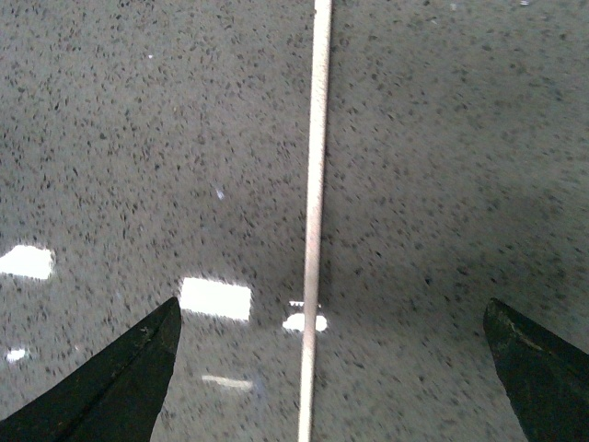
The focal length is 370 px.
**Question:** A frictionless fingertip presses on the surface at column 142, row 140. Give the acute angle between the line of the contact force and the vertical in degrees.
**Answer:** 0

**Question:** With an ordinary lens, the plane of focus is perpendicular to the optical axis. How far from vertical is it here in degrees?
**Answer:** 82

